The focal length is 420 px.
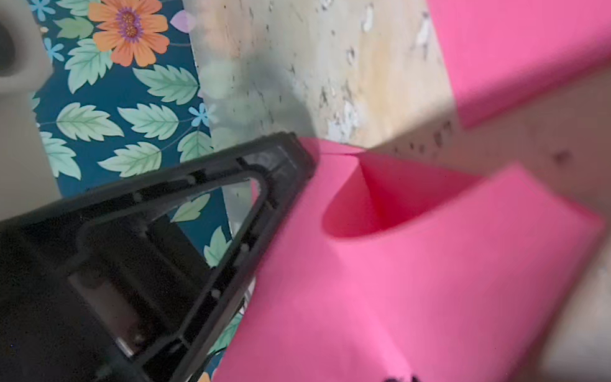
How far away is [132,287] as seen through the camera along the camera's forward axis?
0.14m

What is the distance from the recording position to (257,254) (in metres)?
0.13

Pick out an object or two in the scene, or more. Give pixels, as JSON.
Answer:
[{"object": "sheet", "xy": [363, 303]}]

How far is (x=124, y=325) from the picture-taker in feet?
0.44

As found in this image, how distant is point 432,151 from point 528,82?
26 millimetres

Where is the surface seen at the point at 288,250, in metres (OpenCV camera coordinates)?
(-0.003, 0.016, 0.130)

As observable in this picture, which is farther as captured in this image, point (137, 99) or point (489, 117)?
point (137, 99)

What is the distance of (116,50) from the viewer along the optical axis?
623 mm

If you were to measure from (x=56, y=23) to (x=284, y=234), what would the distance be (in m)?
0.60

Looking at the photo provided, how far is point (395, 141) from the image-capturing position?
0.09 meters

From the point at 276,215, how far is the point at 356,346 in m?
0.04

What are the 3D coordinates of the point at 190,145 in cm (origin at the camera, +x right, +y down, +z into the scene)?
(-15.8, -6.5, 65.9)

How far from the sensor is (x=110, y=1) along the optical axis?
615 mm

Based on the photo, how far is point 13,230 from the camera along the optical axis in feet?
0.43

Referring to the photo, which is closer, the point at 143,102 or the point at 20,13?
the point at 20,13

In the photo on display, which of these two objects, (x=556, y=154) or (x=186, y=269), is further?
(x=186, y=269)

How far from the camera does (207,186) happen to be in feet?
0.44

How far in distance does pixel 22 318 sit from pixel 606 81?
0.15 meters
